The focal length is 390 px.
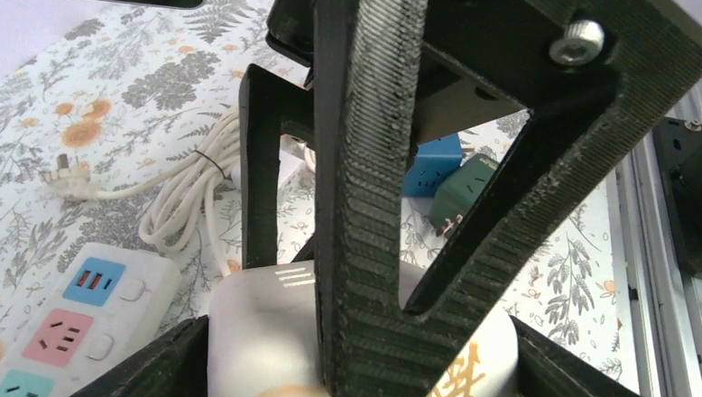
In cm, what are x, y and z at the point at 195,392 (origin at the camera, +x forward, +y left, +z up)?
(6.8, 2.7, -3.4)

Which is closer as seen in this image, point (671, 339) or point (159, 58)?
point (671, 339)

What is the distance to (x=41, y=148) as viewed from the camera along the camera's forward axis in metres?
0.403

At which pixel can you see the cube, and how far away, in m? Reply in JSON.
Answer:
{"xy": [265, 336], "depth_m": 0.065}

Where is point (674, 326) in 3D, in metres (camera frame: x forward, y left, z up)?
(0.307, -0.252, -0.099)

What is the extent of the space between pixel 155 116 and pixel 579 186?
463mm

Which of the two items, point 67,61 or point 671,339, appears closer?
point 671,339

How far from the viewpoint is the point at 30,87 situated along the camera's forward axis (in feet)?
1.514

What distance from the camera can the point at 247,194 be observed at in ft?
0.387

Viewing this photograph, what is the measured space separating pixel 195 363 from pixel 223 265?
0.867 ft

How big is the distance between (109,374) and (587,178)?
0.085 metres

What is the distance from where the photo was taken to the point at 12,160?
1.285ft

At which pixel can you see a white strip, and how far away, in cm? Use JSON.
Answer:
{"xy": [66, 329], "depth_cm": 26.2}

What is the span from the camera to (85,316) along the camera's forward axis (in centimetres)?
26.8

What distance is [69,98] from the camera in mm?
451

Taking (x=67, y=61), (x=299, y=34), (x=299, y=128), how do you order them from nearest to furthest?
(x=299, y=34)
(x=299, y=128)
(x=67, y=61)

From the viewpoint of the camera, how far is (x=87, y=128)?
422 millimetres

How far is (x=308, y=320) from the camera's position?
0.070 metres
